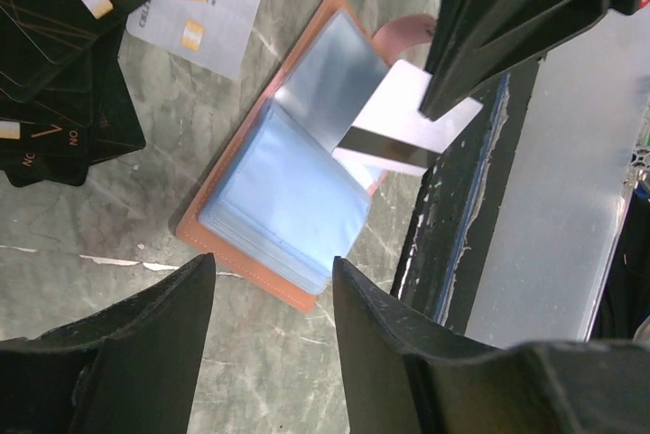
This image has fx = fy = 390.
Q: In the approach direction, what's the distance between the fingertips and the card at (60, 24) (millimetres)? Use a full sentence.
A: The forward offset of the card at (60, 24) from the gripper's fingertips along the gripper's axis is 61 millimetres.
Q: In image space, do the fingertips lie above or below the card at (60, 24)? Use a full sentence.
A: In the picture, the fingertips are below the card at (60, 24).
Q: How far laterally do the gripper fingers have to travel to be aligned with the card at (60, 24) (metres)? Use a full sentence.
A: For the fingers to line up with the card at (60, 24), the hand should shift 0.077 metres left.
